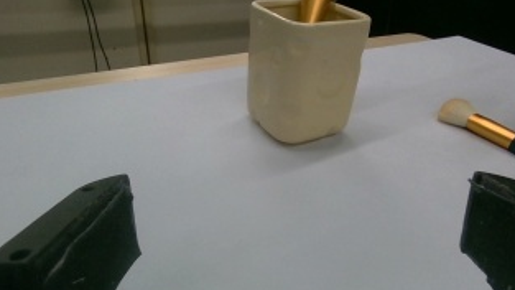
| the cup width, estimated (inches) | 4 |
